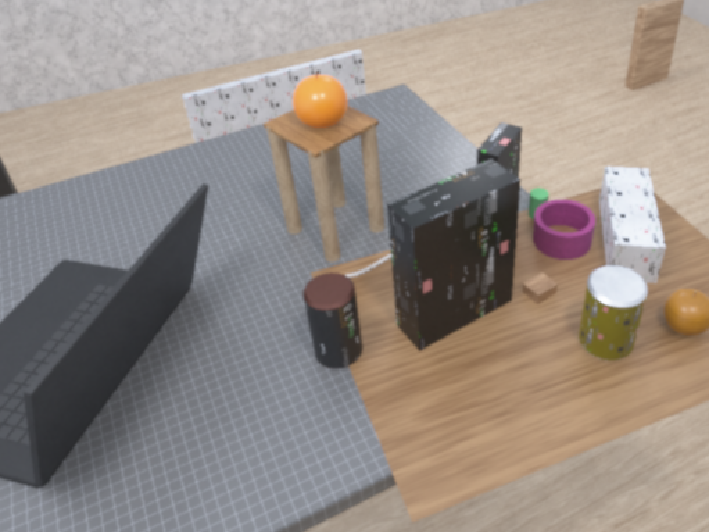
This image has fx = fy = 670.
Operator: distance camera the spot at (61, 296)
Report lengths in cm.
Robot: 106.6
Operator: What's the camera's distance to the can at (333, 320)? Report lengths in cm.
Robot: 85.3
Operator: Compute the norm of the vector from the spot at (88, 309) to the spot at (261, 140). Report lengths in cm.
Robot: 50.1
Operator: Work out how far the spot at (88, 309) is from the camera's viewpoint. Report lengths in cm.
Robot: 104.0
